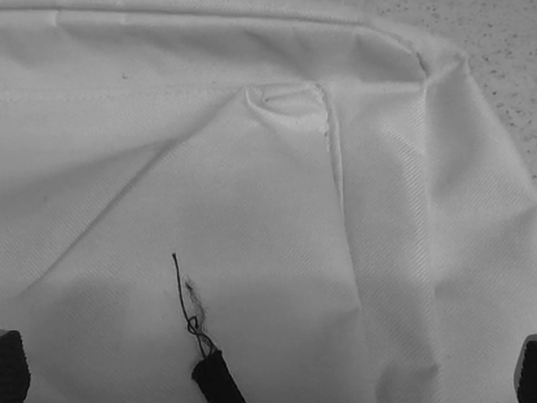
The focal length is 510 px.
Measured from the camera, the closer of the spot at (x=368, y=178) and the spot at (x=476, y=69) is the spot at (x=368, y=178).
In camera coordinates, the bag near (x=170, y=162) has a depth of 18.9 centimeters.
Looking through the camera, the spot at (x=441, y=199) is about 19.1 centimeters away.
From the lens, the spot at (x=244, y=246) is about 17.8 centimeters away.
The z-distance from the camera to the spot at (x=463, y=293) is 17.3 centimeters.
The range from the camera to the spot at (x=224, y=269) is 17.4 centimeters.
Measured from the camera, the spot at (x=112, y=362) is 15.9 centimeters away.
